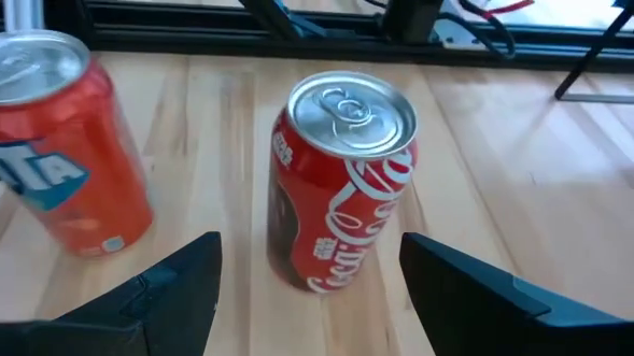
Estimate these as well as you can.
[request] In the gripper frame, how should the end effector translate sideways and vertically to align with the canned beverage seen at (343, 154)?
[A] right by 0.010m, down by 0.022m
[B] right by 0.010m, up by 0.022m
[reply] [B] right by 0.010m, up by 0.022m
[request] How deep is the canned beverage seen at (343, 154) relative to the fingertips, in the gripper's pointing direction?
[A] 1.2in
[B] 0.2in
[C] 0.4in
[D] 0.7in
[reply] [A] 1.2in
